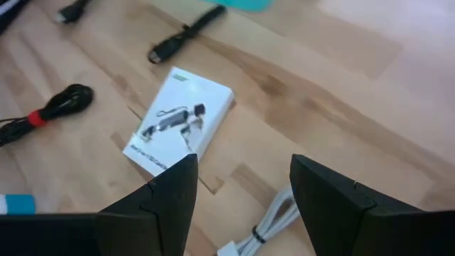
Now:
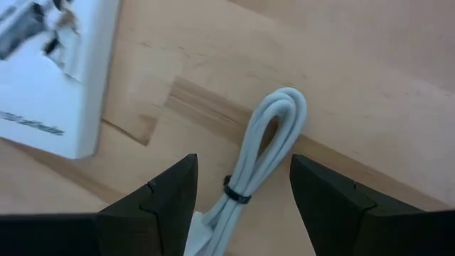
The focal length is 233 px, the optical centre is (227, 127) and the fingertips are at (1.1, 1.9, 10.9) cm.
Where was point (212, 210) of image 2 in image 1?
[242, 242]
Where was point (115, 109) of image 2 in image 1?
[203, 170]
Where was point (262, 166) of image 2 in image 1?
[276, 225]
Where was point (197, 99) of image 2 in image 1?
[249, 177]
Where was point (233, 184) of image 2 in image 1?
[258, 229]
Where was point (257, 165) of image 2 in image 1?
[273, 223]
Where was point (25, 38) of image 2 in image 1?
[174, 124]
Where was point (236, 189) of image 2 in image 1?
[259, 233]
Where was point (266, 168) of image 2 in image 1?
[278, 226]
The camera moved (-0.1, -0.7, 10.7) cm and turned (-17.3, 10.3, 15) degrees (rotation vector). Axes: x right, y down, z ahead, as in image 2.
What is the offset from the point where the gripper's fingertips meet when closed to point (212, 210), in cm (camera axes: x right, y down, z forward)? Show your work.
Same point in image 1: (242, 242)
Lens distortion: small
Corrected for the turn = (242, 242) rotated by (17.3, -10.3, -15) degrees = (219, 162)
Disparity in y = 162 - 210 = -48 px
Pixels from centre = 162 - 127 = 35 px
Depth = (focal length * move down - pixels from centre * move ahead) / disparity = (233 * (-0.7) - 35 * 10.7) / (-48) = (-163.1 - 374.5) / (-48) = -537.6 / (-48) = 11.2 cm
Right of the camera = (x - centre x) * depth / focal length = (212 - 227) * 11.2 / 233 = -0.7 cm
Down from the camera = (y - centre y) * depth / focal length = (210 - 127) * 11.2 / 233 = 4.0 cm
From the fingertips = (right, down, depth) - fingertips = (-0.7, 4.0, 11.2) - (1.1, 1.9, 10.9) = (-1.8, 2.1, 0.3) cm
Between the fingers? no
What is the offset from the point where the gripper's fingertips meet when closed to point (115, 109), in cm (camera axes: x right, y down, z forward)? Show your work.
Same point in image 1: (203, 170)
Lens distortion: small
Corrected for the turn = (203, 170) rotated by (17.3, -10.3, -15) degrees = (163, 110)
Disparity in x = 163 - 115 = 48 px
Pixels from centre = 163 - 227 = -64 px
Depth = (focal length * move right - pixels from centre * move ahead) / disparity = (233 * (-0.1) - (-64) * 10.7) / 48 = (-23.3 - (-684.8)) / 48 = 661.5 / 48 = 13.8 cm
Right of the camera = (x - centre x) * depth / focal length = (115 - 227) * 13.8 / 233 = -6.6 cm
Down from the camera = (y - centre y) * depth / focal length = (109 - 127) * 13.8 / 233 = -1.1 cm
From the fingertips = (right, down, depth) - fingertips = (-6.6, -1.1, 13.8) - (1.1, 1.9, 10.9) = (-7.7, -3.0, 2.9) cm
Between the fingers? no
